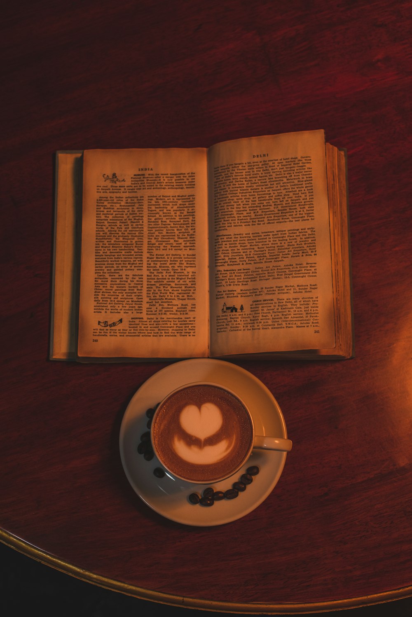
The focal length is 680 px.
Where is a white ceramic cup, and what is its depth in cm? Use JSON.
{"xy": [204, 466], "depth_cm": 56.3}
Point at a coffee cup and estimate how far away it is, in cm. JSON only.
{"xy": [206, 433], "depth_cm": 56.7}
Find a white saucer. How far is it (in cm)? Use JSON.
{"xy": [180, 490], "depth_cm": 59.1}
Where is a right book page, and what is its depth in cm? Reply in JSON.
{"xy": [270, 245], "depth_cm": 62.0}
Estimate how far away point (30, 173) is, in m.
0.649
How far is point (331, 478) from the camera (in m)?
0.593
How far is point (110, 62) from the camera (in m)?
0.654
